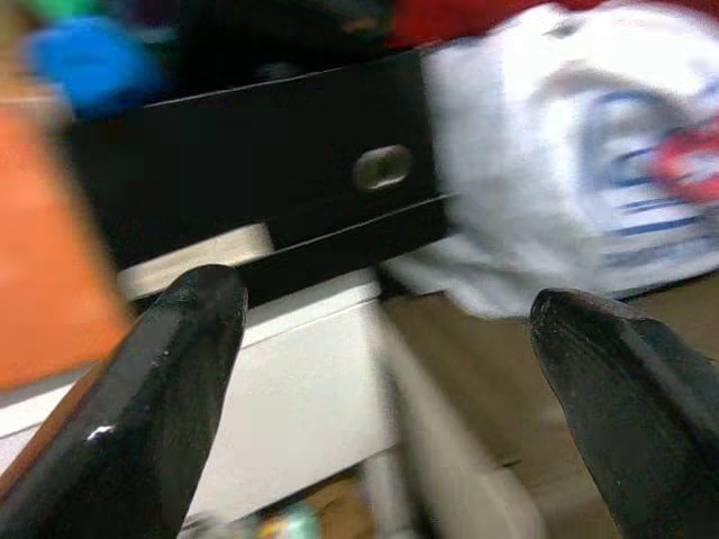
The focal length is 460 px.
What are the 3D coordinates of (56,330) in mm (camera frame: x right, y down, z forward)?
(-175, 35, 261)

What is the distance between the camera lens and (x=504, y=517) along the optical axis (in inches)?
8.61

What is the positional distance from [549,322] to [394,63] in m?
0.228

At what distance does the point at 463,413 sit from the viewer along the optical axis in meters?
0.289

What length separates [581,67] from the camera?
311mm

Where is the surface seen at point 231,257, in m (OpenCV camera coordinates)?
(-0.080, -0.008, 0.284)

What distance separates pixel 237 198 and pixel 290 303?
0.087 m

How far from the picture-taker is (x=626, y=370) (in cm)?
6.8

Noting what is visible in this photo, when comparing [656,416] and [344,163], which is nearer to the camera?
[656,416]

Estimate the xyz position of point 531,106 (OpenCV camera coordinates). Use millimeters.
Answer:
(121, -117, 322)

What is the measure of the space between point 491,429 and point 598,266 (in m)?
0.146

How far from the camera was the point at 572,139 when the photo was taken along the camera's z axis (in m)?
0.319

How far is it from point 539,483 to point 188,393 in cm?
21.9

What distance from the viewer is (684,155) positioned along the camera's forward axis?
305mm

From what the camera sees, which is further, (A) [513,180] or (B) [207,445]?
(A) [513,180]

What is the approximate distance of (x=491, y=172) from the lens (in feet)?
1.085

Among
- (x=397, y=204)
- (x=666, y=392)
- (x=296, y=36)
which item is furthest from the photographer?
(x=397, y=204)

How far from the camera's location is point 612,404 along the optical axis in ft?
0.237

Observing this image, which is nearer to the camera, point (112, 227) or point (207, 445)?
point (207, 445)

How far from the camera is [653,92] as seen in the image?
0.301 meters

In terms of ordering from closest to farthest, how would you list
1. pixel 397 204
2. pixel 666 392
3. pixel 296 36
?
pixel 666 392, pixel 296 36, pixel 397 204

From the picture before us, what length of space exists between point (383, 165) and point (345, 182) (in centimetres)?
2.8

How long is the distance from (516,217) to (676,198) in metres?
0.108
